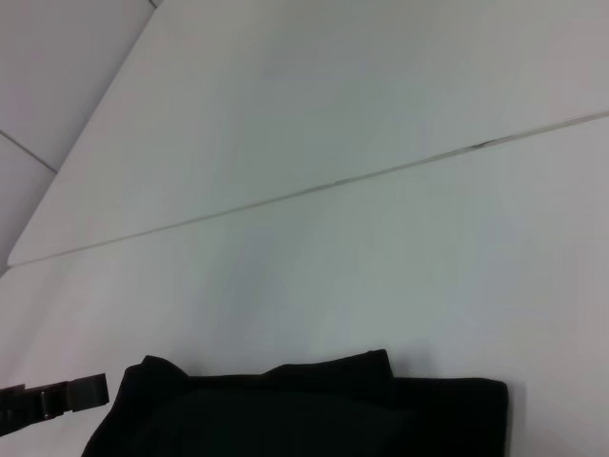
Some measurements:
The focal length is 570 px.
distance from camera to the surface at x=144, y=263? 0.561 m.
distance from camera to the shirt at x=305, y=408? 0.315 m.
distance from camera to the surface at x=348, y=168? 0.447 m.
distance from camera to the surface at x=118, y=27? 1.037 m.
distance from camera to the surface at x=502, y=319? 0.294 m.
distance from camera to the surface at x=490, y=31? 0.437 m.
